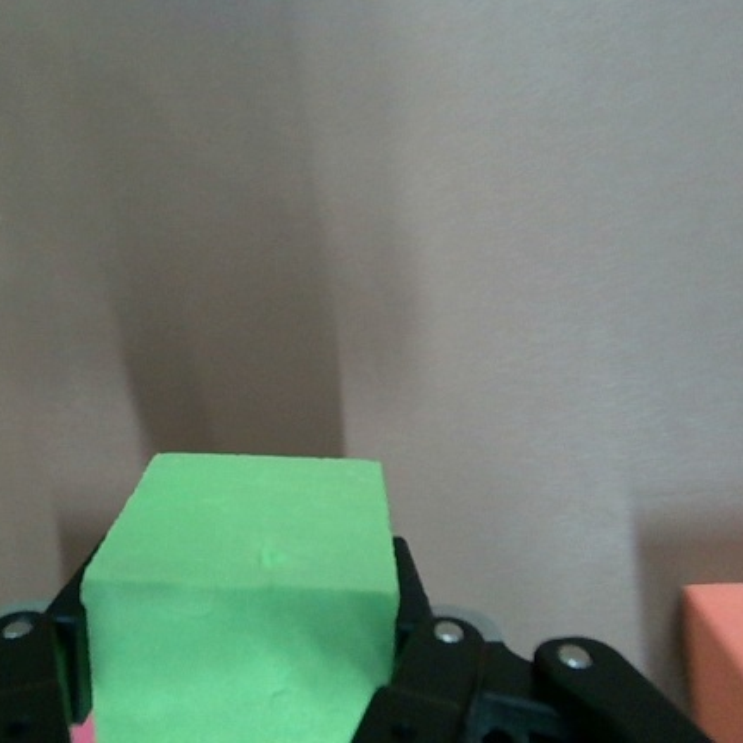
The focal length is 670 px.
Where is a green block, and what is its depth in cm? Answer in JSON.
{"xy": [240, 592], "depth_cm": 11.6}
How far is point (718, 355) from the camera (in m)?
0.199
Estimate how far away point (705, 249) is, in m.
0.196
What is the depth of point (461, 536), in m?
0.223
